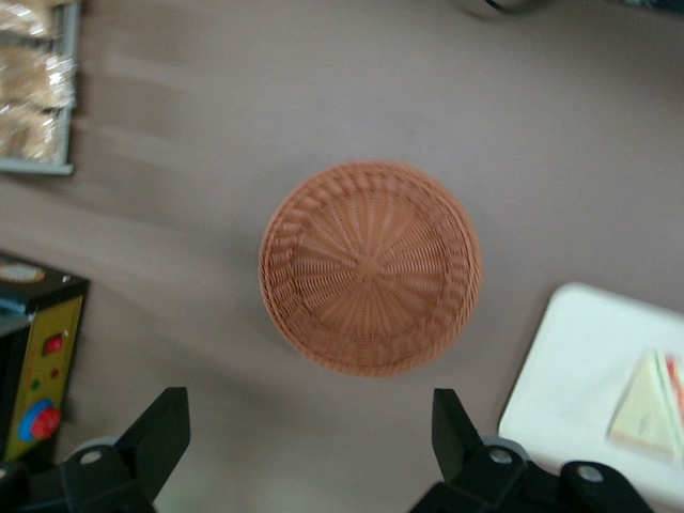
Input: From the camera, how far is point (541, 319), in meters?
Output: From the lens, point (541, 319) is about 0.604 m away.
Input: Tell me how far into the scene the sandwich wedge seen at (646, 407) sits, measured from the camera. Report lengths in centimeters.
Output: The depth of the sandwich wedge seen at (646, 407) is 61.6 cm.
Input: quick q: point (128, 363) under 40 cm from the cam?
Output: no
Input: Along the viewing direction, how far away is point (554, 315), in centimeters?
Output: The distance between the lens and point (554, 315) is 60.0 cm.
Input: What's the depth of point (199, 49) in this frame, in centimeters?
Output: In camera coordinates, point (199, 49) has a depth of 56.3 cm.
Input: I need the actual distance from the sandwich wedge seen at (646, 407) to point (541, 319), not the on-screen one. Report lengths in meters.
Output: distance from the sandwich wedge seen at (646, 407) to point (541, 319) is roughly 0.212 m
